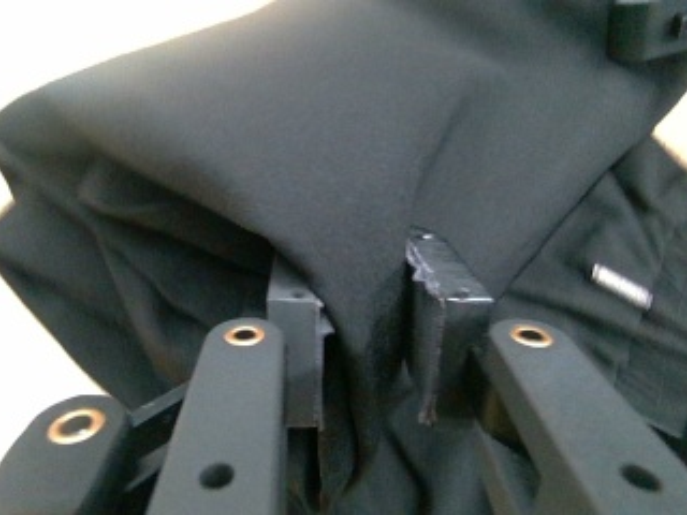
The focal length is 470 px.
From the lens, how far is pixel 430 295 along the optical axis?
8.0 cm

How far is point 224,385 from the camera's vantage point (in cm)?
6.2

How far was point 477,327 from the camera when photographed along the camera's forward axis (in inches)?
3.04

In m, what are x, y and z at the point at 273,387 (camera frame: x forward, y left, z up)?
(0.063, 0.010, -0.018)

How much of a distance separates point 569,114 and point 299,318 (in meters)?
0.166

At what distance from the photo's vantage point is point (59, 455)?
0.164 feet

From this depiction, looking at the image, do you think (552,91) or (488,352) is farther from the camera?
(552,91)

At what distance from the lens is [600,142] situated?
20.0cm

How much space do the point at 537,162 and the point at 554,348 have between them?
0.440ft

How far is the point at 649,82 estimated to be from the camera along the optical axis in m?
0.209

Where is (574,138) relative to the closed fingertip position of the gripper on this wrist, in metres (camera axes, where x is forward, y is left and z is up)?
(0.081, -0.090, 0.050)

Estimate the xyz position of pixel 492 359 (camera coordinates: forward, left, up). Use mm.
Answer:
(69, -22, -15)

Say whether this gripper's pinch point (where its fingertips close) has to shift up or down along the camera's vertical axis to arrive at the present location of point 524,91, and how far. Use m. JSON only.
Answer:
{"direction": "up", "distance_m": 0.067}

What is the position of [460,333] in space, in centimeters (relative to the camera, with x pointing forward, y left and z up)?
(7.7, -1.9, -1.2)

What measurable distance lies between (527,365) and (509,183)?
0.128m

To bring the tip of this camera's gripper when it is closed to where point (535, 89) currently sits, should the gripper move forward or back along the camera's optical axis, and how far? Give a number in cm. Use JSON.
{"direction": "forward", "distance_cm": 7.5}

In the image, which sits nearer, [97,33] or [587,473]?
[587,473]

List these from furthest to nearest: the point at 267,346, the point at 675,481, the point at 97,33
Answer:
the point at 97,33
the point at 267,346
the point at 675,481

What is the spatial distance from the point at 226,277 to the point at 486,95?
0.117 meters

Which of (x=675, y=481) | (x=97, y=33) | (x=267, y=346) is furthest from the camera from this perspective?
(x=97, y=33)

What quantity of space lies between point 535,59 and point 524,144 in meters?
0.035

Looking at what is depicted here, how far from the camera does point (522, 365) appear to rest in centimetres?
6.5

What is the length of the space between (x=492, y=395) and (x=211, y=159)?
72 millimetres

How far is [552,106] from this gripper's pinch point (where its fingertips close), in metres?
0.127

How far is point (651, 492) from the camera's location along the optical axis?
4.7cm

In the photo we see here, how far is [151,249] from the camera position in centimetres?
13.9

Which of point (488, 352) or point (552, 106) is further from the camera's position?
point (552, 106)
